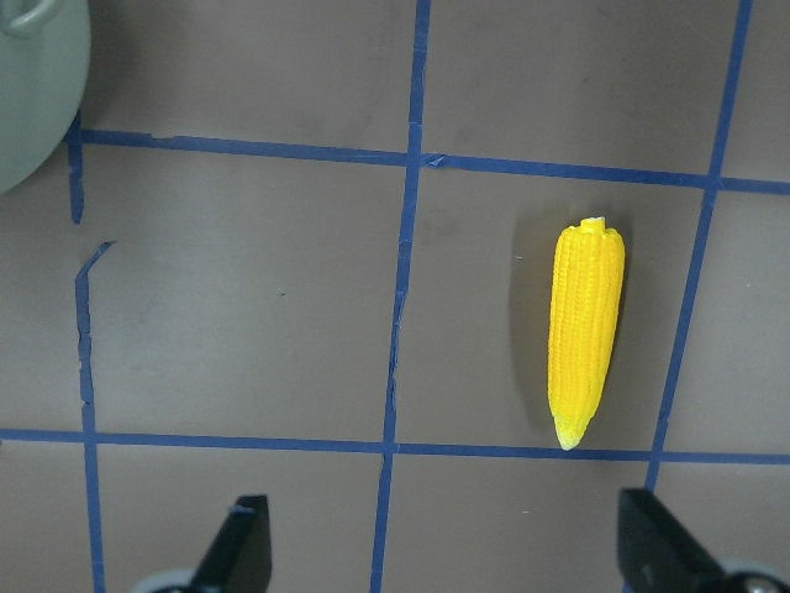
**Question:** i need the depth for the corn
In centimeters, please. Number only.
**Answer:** 41.4

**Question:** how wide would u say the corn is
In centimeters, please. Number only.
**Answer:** 4.7

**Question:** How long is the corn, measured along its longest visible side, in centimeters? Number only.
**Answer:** 18.6

